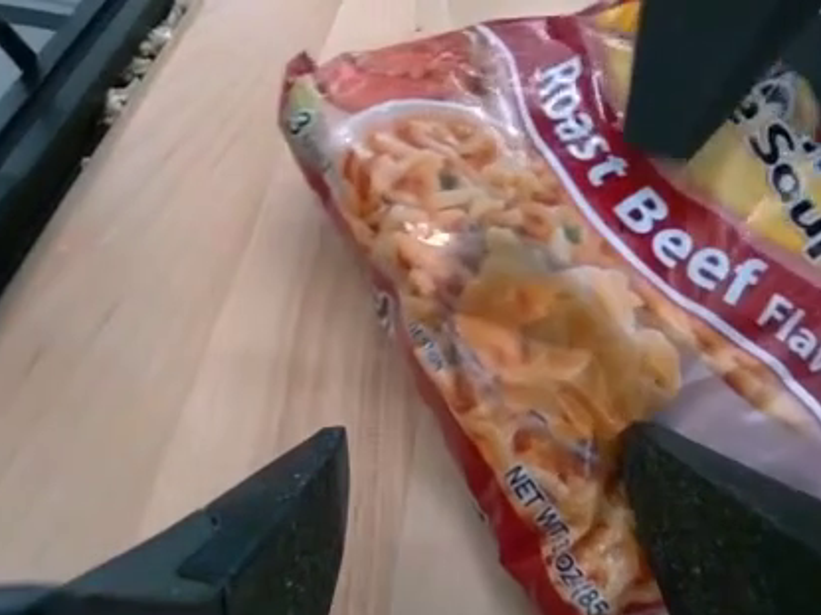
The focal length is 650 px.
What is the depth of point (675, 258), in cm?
10.3
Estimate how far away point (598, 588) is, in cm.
9.8
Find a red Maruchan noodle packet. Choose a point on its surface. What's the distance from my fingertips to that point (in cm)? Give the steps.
Where the fingertips would meet: pixel (497, 466), depth ~ 10.9 cm
Red Maruchan noodle packet: pixel (725, 295), depth ~ 10.1 cm
Forward = object depth - fingertip depth = 10.1 - 10.9 = -0.8 cm
Right of the fingertips ~ 3.5 cm
Down from the fingertips ~ -2.8 cm
Total distance = sqrt(forward**2 + right**2 + down**2) = sqrt((-0.8)**2 + 3.5**2 + (-2.8)**2) = 4.6 cm
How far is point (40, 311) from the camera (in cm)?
13.6
